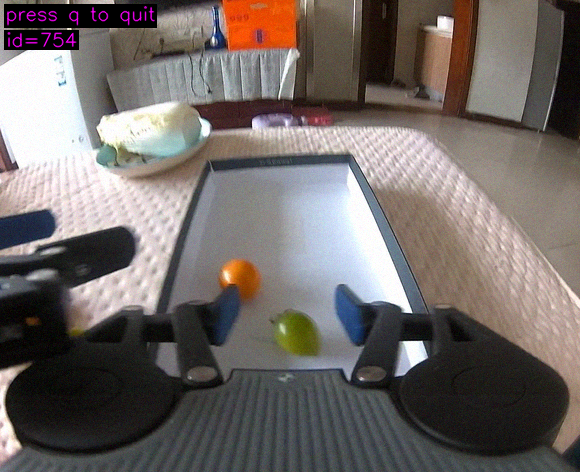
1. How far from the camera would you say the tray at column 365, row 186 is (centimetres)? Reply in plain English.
28.4cm or so.
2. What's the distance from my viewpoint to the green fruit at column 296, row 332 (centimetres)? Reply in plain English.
I'd estimate 17.6cm.
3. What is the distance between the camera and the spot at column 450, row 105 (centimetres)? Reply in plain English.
Its depth is about 216.2cm.
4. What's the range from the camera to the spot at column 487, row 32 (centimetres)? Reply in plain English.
The spot at column 487, row 32 sits about 153.5cm away.
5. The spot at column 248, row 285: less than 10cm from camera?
No
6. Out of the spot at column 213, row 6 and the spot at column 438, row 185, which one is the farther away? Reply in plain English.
The spot at column 213, row 6 is the farther one.
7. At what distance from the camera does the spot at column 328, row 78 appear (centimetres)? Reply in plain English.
187.7cm, roughly.
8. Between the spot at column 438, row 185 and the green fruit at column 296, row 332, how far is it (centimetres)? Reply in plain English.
approx 29.7cm
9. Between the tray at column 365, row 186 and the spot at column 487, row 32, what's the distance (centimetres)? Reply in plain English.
Around 261.1cm, point to point.
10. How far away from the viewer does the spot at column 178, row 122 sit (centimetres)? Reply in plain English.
37.7cm or so.
